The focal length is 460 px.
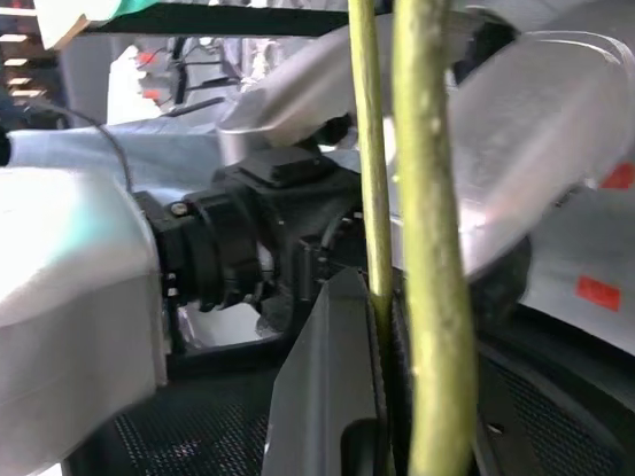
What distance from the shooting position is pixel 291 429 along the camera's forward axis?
0.06 meters

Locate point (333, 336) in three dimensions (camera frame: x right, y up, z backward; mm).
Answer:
(3, -16, -72)

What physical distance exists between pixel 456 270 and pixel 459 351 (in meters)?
0.01

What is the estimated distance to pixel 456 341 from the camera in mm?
60

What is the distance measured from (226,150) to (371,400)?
0.33 meters

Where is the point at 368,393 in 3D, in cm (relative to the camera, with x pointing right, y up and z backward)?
(0.7, -2.2, -6.4)

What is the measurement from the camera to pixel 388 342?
79 mm

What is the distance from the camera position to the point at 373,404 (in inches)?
2.45

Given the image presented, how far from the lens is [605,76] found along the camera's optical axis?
9.74 inches

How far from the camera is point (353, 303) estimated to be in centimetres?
7.9

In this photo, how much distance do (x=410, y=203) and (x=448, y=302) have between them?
0.045 feet

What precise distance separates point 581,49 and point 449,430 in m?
0.27

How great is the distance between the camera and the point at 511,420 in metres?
0.07

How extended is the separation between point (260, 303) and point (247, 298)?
0.040 ft

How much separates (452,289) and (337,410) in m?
0.02

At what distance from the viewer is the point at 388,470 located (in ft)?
0.21

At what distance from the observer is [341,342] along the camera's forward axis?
71mm

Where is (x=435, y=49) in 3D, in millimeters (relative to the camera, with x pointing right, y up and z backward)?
(15, 24, -57)
